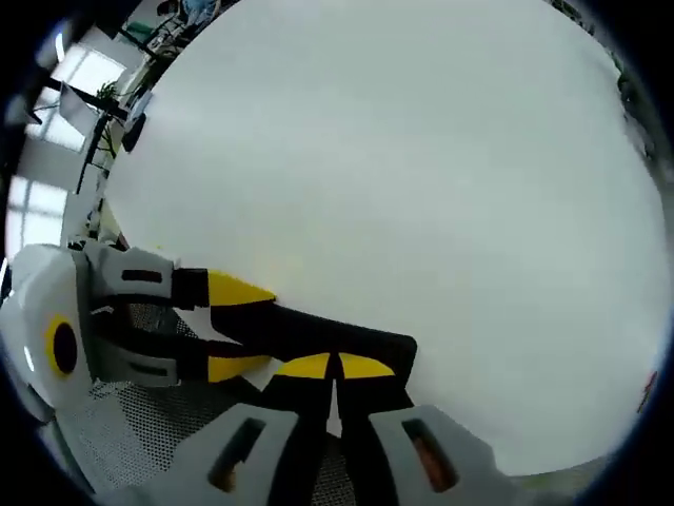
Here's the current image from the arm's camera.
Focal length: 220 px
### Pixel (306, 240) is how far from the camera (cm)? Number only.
14.9

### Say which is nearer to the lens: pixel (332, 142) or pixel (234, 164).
pixel (332, 142)

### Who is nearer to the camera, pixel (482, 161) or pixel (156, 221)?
pixel (482, 161)

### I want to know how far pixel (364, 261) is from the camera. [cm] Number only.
13.7

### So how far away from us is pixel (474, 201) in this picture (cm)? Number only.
11.9

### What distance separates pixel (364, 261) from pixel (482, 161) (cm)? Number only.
10.8

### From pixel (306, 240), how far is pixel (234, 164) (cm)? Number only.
10.6

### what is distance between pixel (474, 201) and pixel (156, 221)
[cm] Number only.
32.7

